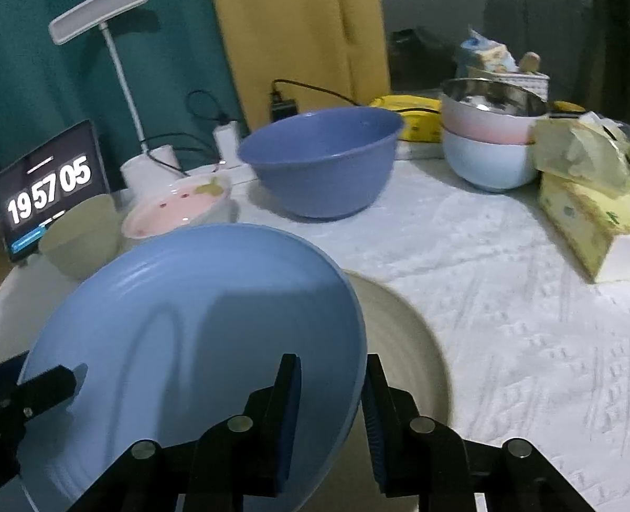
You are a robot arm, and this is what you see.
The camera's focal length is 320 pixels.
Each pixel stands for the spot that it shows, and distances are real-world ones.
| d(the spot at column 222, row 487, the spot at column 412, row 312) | 15.1 centimetres. |
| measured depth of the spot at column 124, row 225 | 28.9 centimetres. |
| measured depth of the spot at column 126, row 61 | 36.7 centimetres. |
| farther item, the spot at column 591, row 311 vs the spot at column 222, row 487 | The spot at column 591, row 311. |
